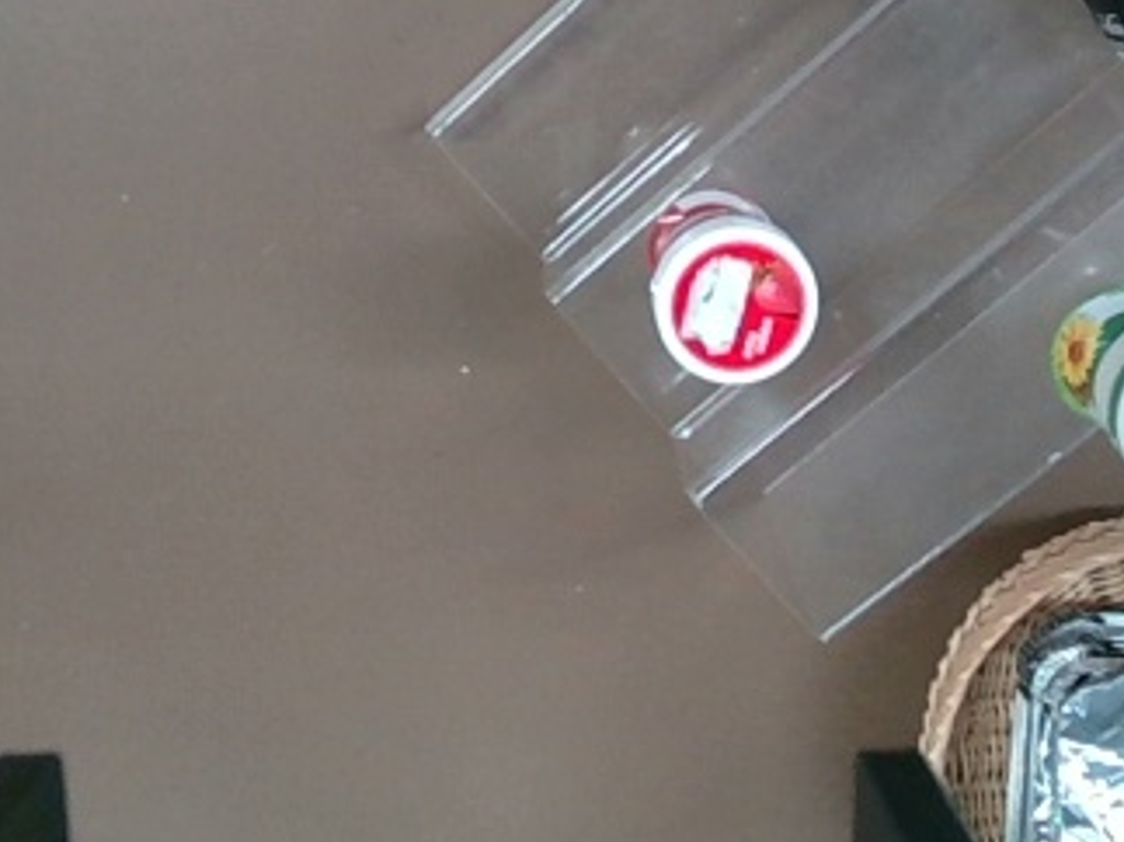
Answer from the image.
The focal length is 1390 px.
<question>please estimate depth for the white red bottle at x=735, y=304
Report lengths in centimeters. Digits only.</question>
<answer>41.6</answer>
